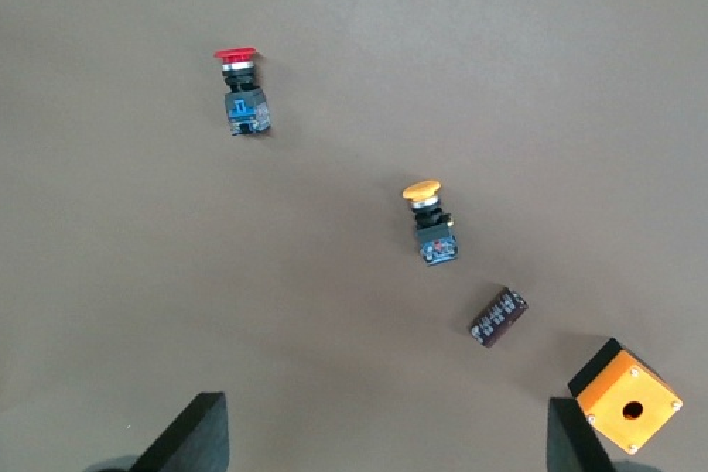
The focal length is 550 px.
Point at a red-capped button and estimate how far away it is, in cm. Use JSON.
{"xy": [239, 88], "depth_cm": 50.8}
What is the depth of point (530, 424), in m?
0.62
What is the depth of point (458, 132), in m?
0.55
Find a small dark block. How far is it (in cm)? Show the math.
Location: (496, 317)
Edges: (475, 338), (519, 294)
Size in pixels = √((519 - 475)² + (338 - 294)²) = 62 px
Real size ≈ 6.5 cm
Depth = focal length · real size / size in pixels = 550 · 6.5 / 62 = 57.7 cm
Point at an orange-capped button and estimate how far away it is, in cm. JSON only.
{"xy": [428, 225], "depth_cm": 54.6}
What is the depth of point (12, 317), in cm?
58.7
